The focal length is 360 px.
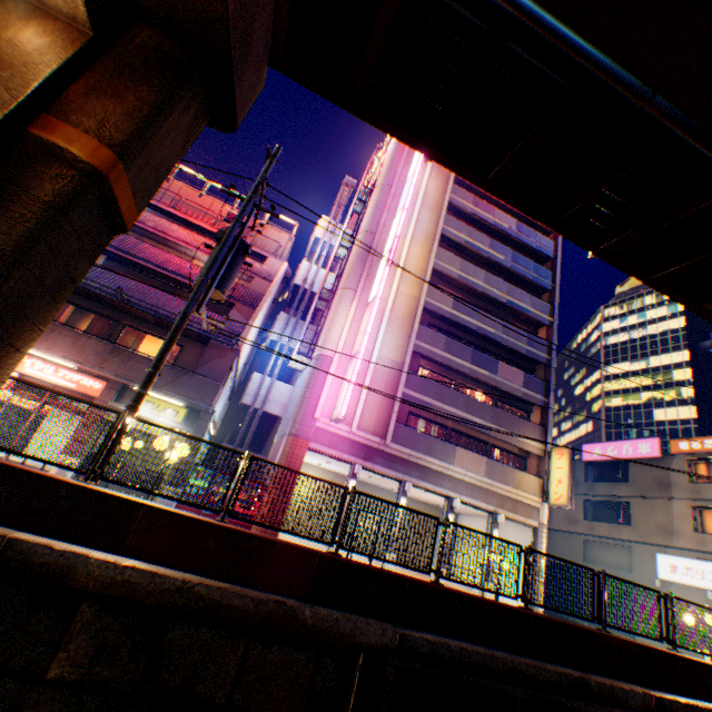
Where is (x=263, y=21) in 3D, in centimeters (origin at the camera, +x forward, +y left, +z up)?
(606, 158, 569)

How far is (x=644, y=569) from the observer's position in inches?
923

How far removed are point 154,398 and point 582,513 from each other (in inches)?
1264

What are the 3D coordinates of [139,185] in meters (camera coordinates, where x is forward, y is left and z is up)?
(5.50, 3.34, 2.64)

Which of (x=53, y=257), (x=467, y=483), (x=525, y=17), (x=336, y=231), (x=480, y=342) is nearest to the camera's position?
(x=53, y=257)

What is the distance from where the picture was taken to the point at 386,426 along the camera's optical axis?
747 inches

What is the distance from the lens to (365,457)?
712 inches

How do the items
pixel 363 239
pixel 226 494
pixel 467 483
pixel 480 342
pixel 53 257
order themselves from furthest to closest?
pixel 480 342
pixel 363 239
pixel 467 483
pixel 226 494
pixel 53 257

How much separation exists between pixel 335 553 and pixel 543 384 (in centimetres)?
2114

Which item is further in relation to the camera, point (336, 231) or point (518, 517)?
point (336, 231)

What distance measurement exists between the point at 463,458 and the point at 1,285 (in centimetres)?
1975

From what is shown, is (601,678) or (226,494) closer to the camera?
(226,494)

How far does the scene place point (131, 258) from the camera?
18.3 meters

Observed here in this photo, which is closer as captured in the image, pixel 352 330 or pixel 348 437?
pixel 348 437

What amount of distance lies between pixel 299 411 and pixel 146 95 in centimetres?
1433

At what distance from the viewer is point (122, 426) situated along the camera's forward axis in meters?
6.45

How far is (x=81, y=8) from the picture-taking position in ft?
14.7

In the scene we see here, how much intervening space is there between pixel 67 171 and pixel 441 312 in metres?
20.1

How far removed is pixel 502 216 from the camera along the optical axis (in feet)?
90.2

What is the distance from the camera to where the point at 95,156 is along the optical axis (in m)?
4.62

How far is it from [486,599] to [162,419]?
1389 cm

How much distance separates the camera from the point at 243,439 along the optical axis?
27.5 metres

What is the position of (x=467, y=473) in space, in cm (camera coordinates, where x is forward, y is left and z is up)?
(1958, -615, -645)
